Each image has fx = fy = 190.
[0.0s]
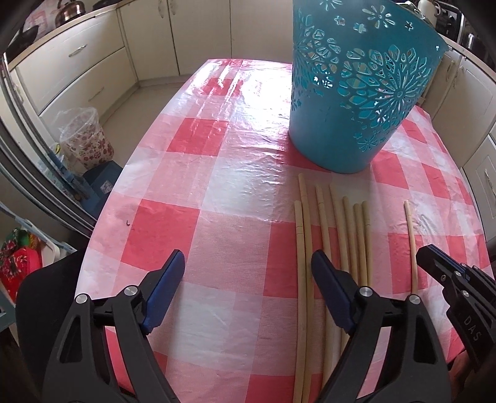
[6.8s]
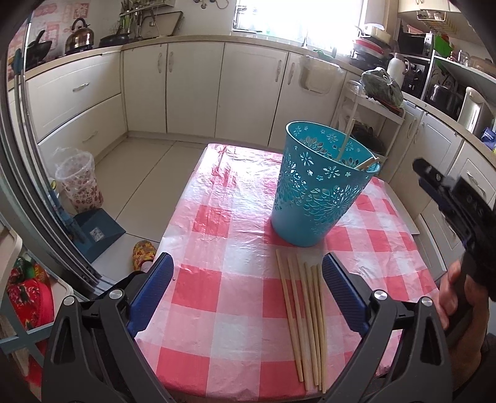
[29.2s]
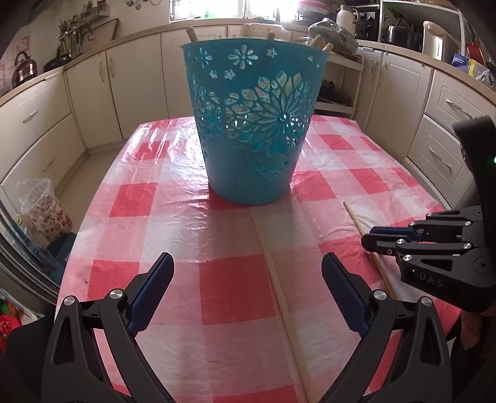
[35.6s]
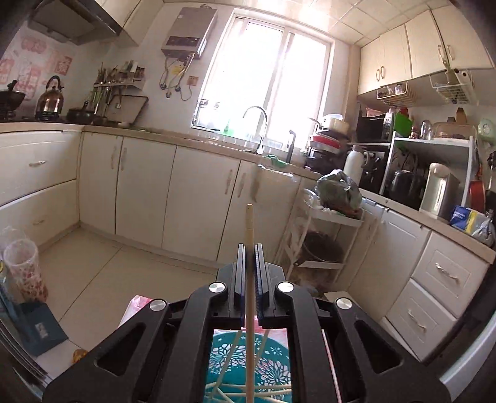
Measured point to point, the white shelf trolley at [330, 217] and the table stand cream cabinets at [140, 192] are 1082 mm apart.
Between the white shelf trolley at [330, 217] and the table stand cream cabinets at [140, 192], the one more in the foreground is the white shelf trolley.
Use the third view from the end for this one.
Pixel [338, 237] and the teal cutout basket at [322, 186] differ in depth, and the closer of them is the teal cutout basket at [322, 186].
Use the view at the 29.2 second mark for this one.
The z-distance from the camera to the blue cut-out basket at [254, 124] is 134 mm.
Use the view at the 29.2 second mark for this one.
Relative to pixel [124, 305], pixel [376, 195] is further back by 162 mm.
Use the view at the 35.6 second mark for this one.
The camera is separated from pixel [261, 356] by 189 mm.
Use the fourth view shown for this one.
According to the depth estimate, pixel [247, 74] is 1443 mm from the camera.
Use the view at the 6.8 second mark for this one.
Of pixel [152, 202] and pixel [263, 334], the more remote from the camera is pixel [152, 202].
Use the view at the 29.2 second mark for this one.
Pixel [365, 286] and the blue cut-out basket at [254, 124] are 127 mm apart.
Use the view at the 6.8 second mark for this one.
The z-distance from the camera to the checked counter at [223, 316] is 192 mm.
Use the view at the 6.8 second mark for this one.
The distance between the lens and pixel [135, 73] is 921 mm.
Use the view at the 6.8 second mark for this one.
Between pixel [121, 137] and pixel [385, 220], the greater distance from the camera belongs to pixel [121, 137].
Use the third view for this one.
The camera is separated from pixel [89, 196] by 795 mm.
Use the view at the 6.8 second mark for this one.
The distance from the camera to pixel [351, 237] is 315 mm.
